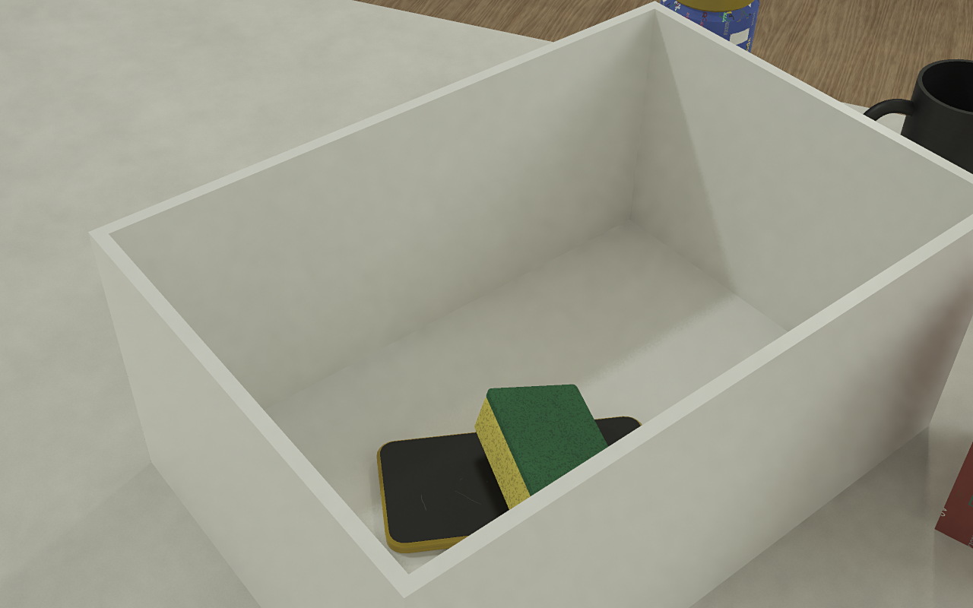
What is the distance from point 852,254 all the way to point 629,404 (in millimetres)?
158

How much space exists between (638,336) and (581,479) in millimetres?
311

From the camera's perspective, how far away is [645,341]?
29.67 inches

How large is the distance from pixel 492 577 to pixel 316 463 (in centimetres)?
24.7

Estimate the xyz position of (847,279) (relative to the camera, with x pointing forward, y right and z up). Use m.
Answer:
(0.701, 0.215, 0.015)

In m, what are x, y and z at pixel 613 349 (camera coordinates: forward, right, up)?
(0.748, 0.080, -0.029)

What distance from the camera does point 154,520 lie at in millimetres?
648

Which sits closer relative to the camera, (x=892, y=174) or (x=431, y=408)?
(x=892, y=174)

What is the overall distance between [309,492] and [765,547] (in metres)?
0.29

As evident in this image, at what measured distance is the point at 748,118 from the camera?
27.94 inches

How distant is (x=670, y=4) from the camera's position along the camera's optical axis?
83.3 cm

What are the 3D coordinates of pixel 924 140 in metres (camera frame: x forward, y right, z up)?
(0.809, 0.301, 0.113)

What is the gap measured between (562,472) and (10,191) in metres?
0.50

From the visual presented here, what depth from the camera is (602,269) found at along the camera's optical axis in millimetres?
806

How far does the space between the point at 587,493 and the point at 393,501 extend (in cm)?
20.7

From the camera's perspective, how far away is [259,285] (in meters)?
0.65

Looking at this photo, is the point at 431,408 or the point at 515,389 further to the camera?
the point at 431,408

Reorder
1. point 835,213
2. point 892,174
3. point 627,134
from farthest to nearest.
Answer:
point 627,134 > point 835,213 > point 892,174

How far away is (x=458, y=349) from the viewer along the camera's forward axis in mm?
746

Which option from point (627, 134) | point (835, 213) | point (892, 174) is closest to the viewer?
point (892, 174)

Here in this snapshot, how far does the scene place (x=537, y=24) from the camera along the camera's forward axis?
249.3 cm

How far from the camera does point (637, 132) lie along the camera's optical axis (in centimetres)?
79.5

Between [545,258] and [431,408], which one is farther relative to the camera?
[545,258]
